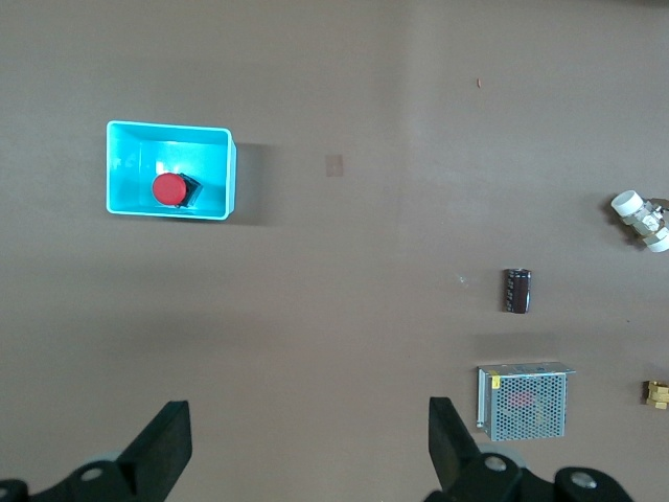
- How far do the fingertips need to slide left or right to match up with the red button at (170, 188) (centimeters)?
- Roughly 18.6cm to the left.
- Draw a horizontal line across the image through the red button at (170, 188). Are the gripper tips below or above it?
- In the image, the gripper tips are below the red button at (170, 188).
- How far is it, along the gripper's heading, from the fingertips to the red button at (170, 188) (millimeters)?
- Roughly 319mm.
